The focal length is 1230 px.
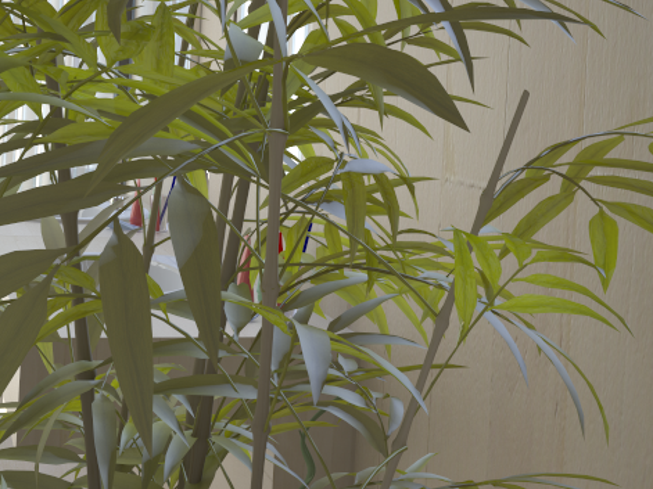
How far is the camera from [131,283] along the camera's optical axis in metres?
0.46

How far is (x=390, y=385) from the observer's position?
73.5 inches

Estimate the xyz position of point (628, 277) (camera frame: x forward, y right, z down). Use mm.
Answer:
(1241, 300, 32)

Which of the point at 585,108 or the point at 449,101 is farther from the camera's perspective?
the point at 585,108

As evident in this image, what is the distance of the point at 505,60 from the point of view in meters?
1.50

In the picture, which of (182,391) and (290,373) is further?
(290,373)

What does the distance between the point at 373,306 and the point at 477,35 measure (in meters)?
0.77

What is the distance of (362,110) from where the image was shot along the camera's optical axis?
6.56 ft

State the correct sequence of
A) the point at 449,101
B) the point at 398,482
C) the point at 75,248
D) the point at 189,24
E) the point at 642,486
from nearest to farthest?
the point at 449,101
the point at 75,248
the point at 398,482
the point at 189,24
the point at 642,486

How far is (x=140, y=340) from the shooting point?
0.44 meters

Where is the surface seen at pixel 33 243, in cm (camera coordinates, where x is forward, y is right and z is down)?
(287, -68, 0)

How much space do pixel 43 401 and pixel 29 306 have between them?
10.4 inches

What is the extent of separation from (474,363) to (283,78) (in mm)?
1096

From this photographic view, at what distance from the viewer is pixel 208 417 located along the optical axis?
806mm

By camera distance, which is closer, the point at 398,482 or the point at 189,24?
the point at 398,482

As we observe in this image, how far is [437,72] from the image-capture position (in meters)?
1.70

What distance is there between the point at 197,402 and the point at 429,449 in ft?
3.07

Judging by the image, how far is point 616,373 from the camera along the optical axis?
126 centimetres

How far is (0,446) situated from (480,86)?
278 cm

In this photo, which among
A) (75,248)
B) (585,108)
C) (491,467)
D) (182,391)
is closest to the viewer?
(75,248)

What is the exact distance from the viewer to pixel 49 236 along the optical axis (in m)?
1.02

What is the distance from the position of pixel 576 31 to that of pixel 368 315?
1.75 feet

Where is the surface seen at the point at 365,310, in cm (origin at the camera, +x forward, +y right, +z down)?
(89, 3, 5)
